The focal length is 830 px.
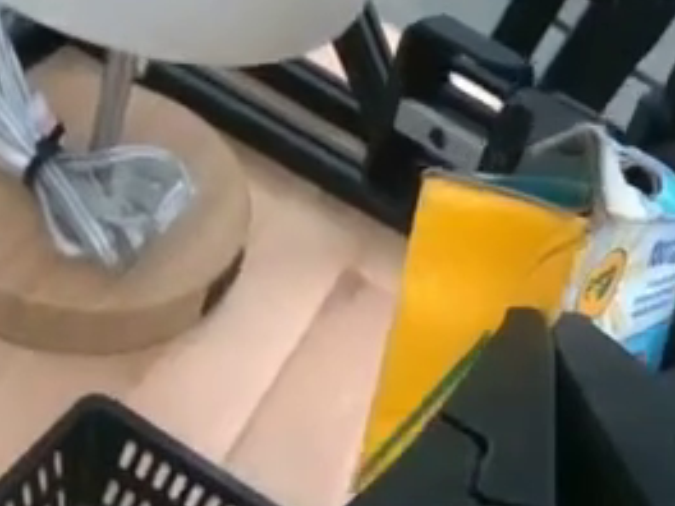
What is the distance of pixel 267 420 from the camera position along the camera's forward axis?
0.380 m

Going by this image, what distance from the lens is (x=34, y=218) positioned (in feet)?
1.193

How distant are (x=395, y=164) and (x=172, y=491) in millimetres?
151

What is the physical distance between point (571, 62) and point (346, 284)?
0.464 meters

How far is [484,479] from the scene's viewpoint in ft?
0.208

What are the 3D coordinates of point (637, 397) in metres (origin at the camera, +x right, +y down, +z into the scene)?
(0.029, 0.014, 0.077)

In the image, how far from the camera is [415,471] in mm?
65

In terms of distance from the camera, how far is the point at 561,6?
0.782 m

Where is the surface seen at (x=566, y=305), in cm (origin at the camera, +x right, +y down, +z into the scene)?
(3.0, 0.7, 10.4)

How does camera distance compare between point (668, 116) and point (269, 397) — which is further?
point (269, 397)

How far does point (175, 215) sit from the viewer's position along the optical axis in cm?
38.9

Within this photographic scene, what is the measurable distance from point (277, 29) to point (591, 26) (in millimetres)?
587

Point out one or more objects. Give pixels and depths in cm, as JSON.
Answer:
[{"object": "wooden disc", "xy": [49, 295], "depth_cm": 35.0}]

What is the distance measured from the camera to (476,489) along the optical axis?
62mm

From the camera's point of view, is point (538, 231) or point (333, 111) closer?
point (538, 231)

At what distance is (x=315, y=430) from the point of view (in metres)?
0.384

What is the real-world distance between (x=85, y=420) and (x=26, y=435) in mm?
55

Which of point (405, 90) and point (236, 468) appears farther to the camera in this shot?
point (236, 468)
